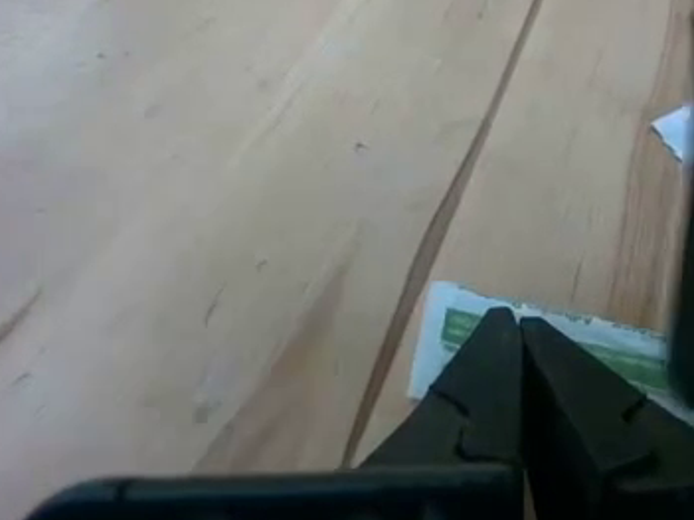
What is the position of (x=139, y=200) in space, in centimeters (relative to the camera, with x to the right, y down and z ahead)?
(-3.6, -1.1, 12.1)

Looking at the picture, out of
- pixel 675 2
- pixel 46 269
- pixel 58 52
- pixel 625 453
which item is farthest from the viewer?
pixel 675 2

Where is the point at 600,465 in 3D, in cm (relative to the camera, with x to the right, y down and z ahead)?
(2.4, 2.0, 6.0)

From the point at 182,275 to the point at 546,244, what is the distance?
6.6 cm

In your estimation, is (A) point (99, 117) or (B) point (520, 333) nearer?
(B) point (520, 333)

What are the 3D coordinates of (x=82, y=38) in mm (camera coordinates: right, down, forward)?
(-53, -45, 139)

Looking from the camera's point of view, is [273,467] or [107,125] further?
[107,125]

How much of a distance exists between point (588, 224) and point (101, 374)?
90 millimetres

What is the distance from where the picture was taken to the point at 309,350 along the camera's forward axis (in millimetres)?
108

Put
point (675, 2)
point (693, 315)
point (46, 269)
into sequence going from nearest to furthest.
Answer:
point (693, 315), point (46, 269), point (675, 2)

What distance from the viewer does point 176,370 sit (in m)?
0.106

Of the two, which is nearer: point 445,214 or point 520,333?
point 520,333

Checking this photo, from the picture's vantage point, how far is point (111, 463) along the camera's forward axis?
9.9 centimetres

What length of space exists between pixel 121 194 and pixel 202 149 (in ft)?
0.054

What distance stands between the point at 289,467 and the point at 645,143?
0.335 feet

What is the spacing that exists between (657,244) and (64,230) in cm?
11.0

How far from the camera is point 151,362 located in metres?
0.107

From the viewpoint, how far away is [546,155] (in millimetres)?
132

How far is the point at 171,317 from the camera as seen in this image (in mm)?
110

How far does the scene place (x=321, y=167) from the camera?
5.00 inches

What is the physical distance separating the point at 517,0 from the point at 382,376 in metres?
0.106

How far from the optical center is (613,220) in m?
0.125

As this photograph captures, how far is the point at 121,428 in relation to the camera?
0.333ft
